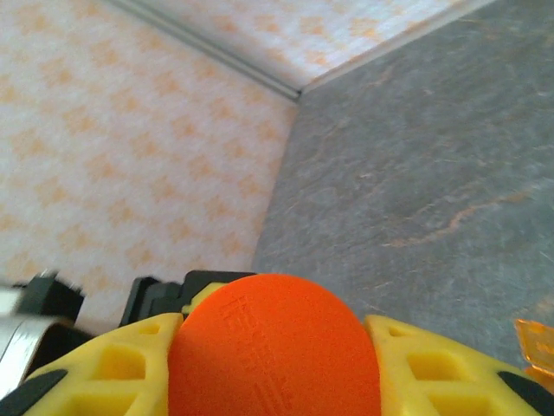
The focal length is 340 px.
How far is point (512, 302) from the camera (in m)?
0.29
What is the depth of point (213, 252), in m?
0.78
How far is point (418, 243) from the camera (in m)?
0.39
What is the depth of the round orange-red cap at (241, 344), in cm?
7.3
